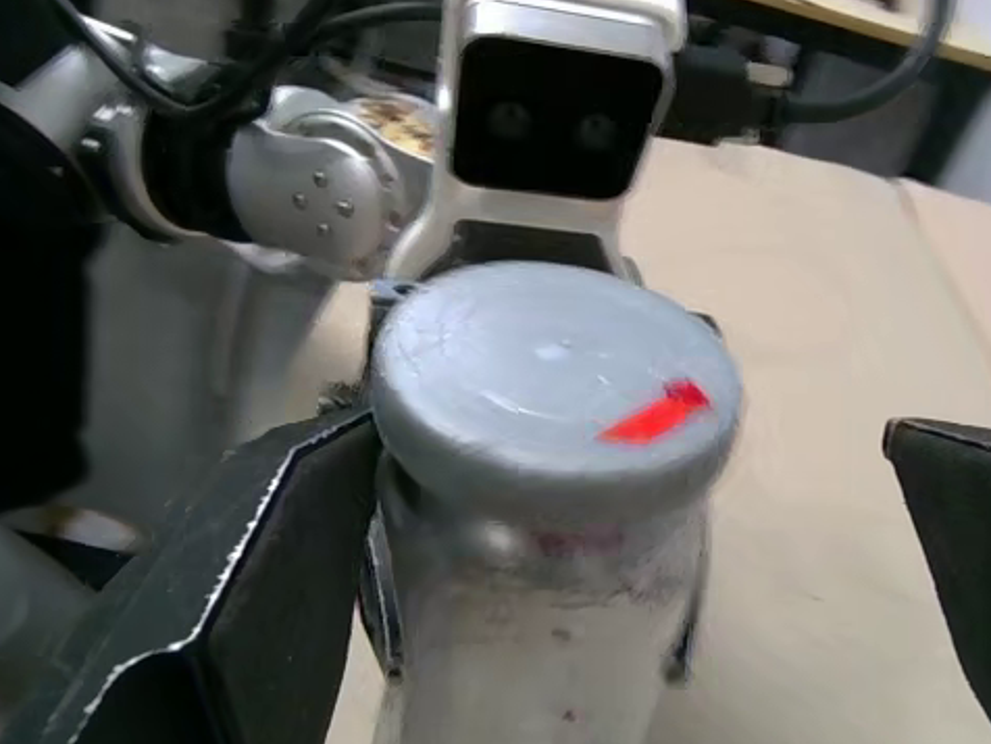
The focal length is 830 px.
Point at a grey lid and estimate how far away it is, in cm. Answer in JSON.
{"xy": [509, 365], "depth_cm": 9.4}
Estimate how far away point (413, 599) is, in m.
0.096
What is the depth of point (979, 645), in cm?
8.4
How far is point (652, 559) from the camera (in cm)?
9.0
